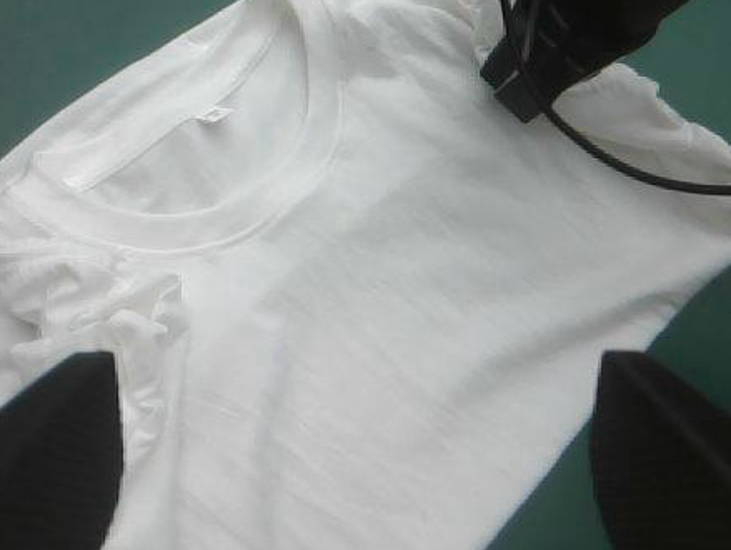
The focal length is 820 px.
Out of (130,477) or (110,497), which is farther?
(130,477)

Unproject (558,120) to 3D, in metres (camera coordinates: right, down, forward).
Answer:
(0.106, -0.085, 0.448)

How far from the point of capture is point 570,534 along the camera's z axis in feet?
1.372

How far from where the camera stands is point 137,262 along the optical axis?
16.04 inches

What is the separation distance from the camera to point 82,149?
1.371 feet

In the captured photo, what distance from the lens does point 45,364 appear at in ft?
1.212

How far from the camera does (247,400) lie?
0.402 meters

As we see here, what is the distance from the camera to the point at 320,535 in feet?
1.297

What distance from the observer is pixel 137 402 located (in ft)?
1.238

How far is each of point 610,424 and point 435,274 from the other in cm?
32.2

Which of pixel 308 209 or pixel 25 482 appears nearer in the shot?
pixel 25 482

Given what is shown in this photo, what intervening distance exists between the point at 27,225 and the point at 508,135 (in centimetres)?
26.0

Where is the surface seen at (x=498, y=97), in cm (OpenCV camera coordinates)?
(7.3, -9.8, 44.7)

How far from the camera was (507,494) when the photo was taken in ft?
1.368

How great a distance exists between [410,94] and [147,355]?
0.202 metres

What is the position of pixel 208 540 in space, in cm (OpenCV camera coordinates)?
(-7.0, 11.7, 38.1)

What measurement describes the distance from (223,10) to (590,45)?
0.203 meters

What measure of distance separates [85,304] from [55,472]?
0.295m

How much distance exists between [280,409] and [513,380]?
0.120 m

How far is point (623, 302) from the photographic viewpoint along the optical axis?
0.452m
